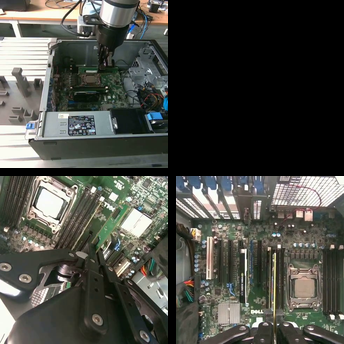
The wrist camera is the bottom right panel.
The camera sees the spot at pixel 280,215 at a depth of 29 cm.
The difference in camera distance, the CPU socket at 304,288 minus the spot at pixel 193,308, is 5 cm.
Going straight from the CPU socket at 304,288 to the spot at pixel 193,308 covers 22 cm.
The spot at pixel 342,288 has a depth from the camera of 30 cm.
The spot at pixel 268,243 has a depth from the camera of 30 cm.
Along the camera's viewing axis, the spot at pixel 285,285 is 30 cm out.
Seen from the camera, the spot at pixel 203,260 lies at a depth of 29 cm.
